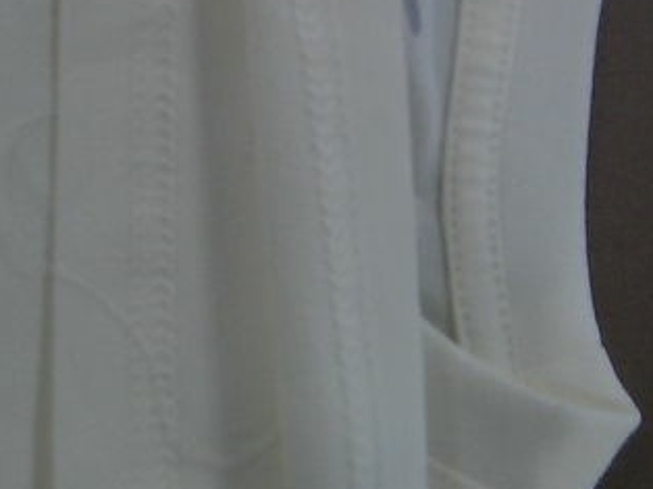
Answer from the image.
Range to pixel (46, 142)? About 14.9 centimeters from the camera.
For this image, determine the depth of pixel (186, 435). Its depth is about 16.4 centimeters.
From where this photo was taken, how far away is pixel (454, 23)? Pixel (454, 23) sits about 17.0 centimeters away.
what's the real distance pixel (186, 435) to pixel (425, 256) ~5.2 centimeters
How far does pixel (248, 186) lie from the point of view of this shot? I'd estimate 16.2 centimeters.
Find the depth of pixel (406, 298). About 17.2 centimeters.
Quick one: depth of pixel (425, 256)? Roughly 17.4 centimeters.
